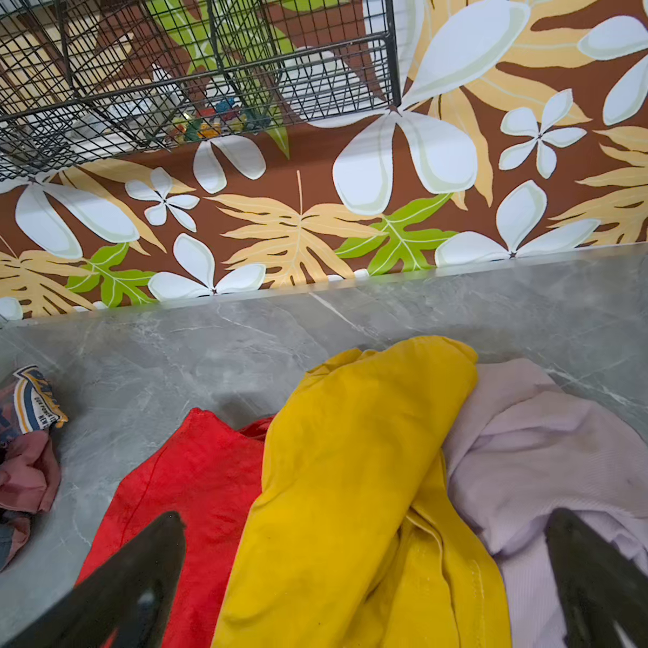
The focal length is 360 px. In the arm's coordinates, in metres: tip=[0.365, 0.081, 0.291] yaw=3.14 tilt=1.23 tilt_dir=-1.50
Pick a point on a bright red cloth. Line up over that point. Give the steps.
Bright red cloth: pixel (198, 478)
Where the gripper would land: (419, 619)
Error right in the picture ~ -0.200 m
Error up in the picture ~ 0.110 m
Picture right, in the arm's axes = (cos(yaw), sin(yaw)) = (cos(3.14), sin(3.14)) = (-1.000, 0.002)
Picture up, in the arm's axes = (-sin(yaw), cos(yaw)) = (-0.002, -1.000)
Move = error right * picture right + error up * picture up = -0.200 * (-1.000, 0.002) + 0.110 * (-0.002, -1.000) = (0.200, -0.110) m
Goal = tip + move = (0.365, 0.081) + (0.200, -0.110) = (0.565, -0.029) m
Distance to move = sqrt(0.200**2 + (-0.110)**2) = 0.228 m
Lined up before the move (within 0.02 m)? 0.228 >= 0.02, so no
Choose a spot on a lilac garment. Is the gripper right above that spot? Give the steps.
Lilac garment: pixel (537, 449)
Where the gripper would land: (419, 619)
Error right in the picture ~ 0.096 m
Error up in the picture ~ 0.087 m
Picture right, in the arm's axes = (cos(yaw), sin(yaw)) = (cos(3.14), sin(3.14)) = (-1.000, 0.002)
Picture up, in the arm's axes = (-sin(yaw), cos(yaw)) = (-0.002, -1.000)
Move = error right * picture right + error up * picture up = 0.096 * (-1.000, 0.002) + 0.087 * (-0.002, -1.000) = (-0.096, -0.087) m
Goal = tip + move = (0.365, 0.081) + (-0.096, -0.087) = (0.269, -0.006) m
Distance to move = sqrt((-0.096)**2 + (-0.087)**2) = 0.130 m
Lined up (within 0.02 m)? 0.130 >= 0.02, so no
